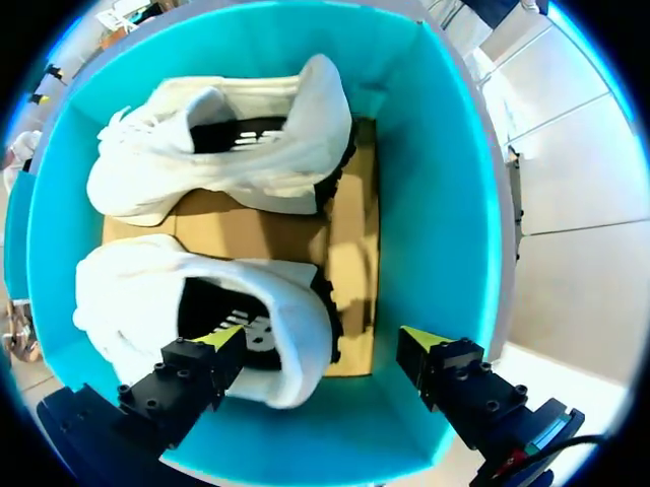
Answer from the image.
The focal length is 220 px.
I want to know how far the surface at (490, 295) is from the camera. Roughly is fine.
In this image, the depth of the surface at (490, 295) is roughly 7 centimeters.
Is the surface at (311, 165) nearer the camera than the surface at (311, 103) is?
no
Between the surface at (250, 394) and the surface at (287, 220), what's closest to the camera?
Comparing how far the surface at (250, 394) and the surface at (287, 220) are from the camera, the nearer is the surface at (250, 394).
